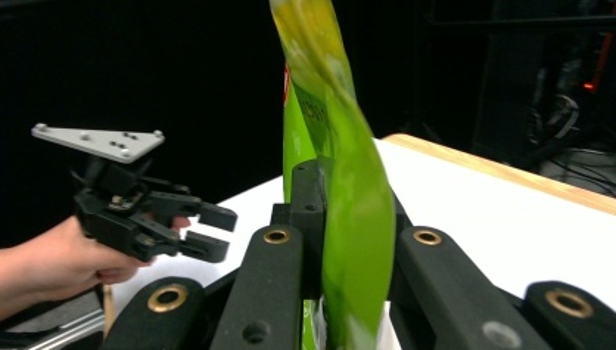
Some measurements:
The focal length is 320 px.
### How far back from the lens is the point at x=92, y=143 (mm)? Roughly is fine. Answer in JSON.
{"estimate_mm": 258}

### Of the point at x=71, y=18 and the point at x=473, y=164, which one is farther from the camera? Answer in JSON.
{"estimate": "point at x=71, y=18"}

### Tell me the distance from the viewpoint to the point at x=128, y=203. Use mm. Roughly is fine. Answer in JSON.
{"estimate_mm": 285}

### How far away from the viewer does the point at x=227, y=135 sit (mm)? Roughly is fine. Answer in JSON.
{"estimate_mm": 1031}

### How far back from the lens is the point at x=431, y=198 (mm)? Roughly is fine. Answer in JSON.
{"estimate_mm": 437}

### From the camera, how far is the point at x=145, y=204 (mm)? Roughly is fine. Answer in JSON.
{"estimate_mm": 308}

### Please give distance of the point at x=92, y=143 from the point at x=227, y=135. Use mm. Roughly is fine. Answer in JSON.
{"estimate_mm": 785}

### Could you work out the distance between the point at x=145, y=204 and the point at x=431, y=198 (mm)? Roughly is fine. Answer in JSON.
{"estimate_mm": 350}

